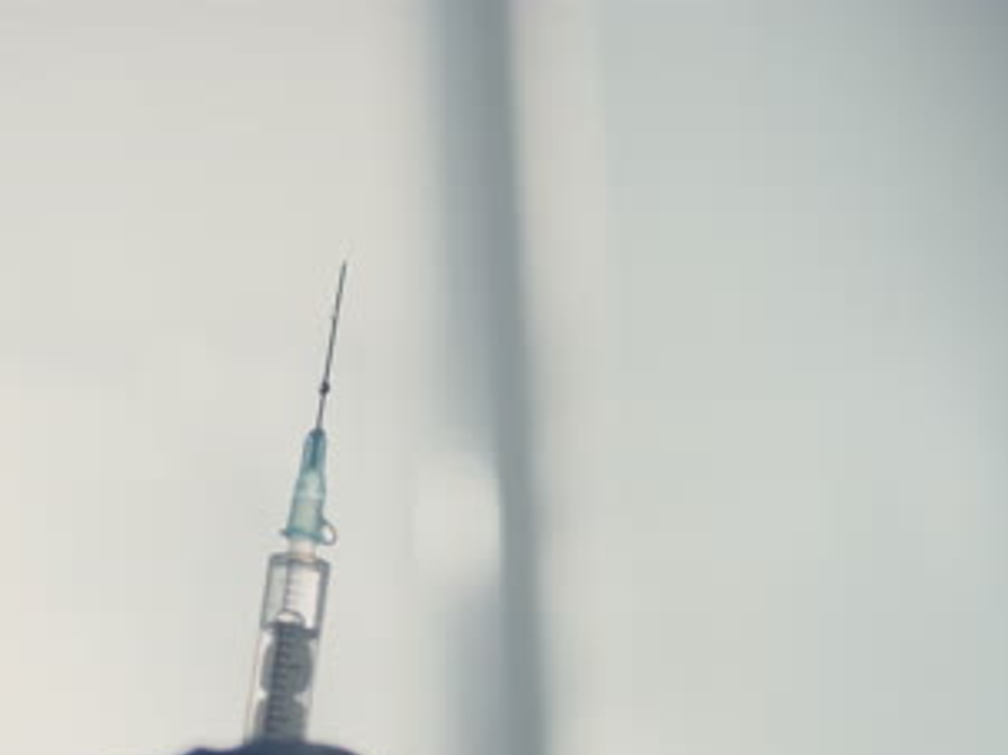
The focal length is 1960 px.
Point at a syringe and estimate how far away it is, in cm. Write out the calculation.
Pixel: (297, 587)
Edge pixels: (274, 736), (344, 264)
Span in the image = sqrt((344 - 274)**2 + (736 - 264)**2) = 477 px
True span ~ 7.8 cm
Distance = focal length * true span / span in the image = 1960 * 7.8 / 477 = 32.1 cm
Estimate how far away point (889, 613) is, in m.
0.36
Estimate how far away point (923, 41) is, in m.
0.39
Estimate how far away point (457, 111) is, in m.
0.40
